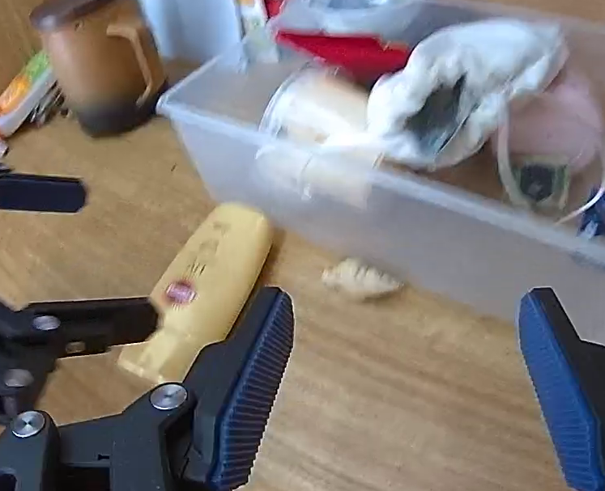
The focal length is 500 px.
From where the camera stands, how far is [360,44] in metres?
0.24

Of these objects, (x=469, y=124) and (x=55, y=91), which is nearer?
(x=469, y=124)

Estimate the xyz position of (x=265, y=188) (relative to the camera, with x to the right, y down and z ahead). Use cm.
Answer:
(-1.9, -2.8, 24.9)

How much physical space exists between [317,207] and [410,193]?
2.47 inches

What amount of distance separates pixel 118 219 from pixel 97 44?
0.13 m

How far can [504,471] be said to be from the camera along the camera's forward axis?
0.17 m

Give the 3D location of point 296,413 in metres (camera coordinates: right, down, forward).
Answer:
(-0.005, 0.073, 0.208)

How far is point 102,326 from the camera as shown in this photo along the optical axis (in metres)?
0.17

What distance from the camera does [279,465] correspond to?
19.5 cm

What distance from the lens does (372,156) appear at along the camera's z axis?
21.6 centimetres

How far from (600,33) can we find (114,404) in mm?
320

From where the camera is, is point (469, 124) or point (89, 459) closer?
point (89, 459)

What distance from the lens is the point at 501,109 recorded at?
186mm

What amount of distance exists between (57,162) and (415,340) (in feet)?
1.07

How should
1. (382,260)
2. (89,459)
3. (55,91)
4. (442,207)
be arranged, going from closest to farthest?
1. (89,459)
2. (442,207)
3. (382,260)
4. (55,91)

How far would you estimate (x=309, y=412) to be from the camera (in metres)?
0.21

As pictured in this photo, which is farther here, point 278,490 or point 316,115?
point 316,115

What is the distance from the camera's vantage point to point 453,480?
6.79 inches

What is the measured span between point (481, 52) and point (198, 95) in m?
0.16

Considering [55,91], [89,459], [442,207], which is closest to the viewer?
[89,459]

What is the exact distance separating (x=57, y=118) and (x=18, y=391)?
0.38 meters

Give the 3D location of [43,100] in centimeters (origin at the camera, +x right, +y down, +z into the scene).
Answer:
(-26.2, -13.0, 43.3)

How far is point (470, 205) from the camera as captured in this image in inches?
6.39
